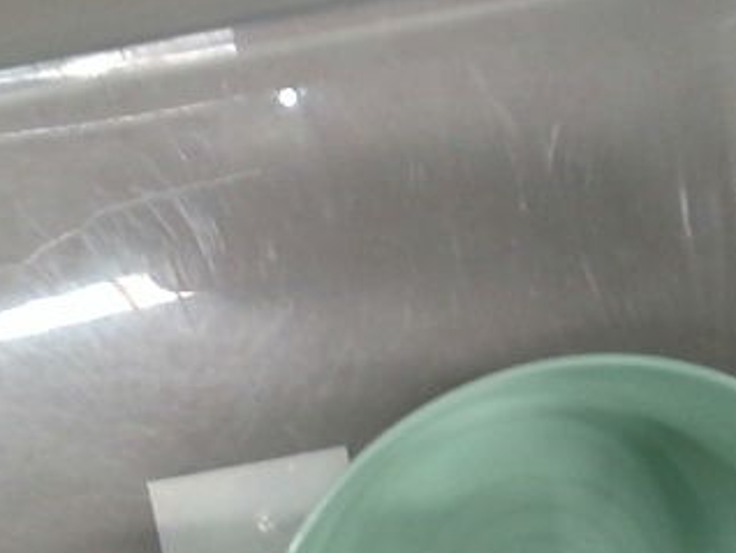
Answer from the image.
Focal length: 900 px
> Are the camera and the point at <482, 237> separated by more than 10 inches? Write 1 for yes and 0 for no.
0
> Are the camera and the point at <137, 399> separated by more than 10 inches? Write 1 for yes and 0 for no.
0
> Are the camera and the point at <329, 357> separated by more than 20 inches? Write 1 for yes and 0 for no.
0
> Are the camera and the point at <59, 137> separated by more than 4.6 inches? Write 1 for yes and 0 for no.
1
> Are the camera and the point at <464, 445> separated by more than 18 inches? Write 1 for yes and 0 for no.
0
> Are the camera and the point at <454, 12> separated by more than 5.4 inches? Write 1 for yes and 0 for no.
1
